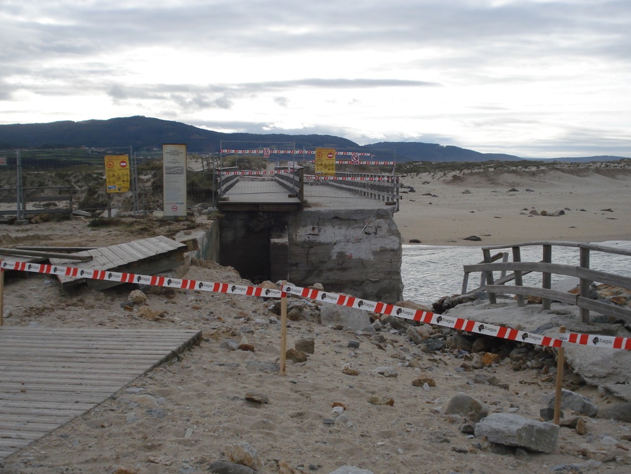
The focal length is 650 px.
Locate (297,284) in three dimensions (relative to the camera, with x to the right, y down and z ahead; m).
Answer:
(-0.50, 1.30, 17.81)

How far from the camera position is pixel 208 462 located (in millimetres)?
4366

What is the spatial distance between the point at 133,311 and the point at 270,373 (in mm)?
2926

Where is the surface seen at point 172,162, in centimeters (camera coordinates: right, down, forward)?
(-359, -186, 1627)

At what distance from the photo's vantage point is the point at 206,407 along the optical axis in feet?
17.5

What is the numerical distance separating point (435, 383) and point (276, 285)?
5.62 m

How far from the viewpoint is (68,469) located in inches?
162

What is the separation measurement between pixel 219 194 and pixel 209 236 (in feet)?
11.9

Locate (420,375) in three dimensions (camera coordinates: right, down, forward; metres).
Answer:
(1.18, 1.55, 7.18)

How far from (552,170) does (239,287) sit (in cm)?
6440

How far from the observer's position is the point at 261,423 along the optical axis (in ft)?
16.7

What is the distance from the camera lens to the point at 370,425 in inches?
208

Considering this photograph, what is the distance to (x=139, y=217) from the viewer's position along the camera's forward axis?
17574 mm

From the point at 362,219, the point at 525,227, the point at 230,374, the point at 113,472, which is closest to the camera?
the point at 113,472

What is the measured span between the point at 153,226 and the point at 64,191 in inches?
657

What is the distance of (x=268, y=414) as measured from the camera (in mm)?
5288

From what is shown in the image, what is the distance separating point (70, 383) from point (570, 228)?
99.4 ft

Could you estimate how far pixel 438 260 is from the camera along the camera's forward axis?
80.6ft

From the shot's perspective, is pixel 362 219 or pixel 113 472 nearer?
pixel 113 472

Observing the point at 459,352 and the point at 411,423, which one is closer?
the point at 411,423

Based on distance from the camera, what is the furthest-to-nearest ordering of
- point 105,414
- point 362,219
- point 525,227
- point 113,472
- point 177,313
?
point 525,227
point 362,219
point 177,313
point 105,414
point 113,472

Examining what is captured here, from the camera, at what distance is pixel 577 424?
5.56 m

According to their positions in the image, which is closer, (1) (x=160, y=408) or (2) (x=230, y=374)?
(1) (x=160, y=408)
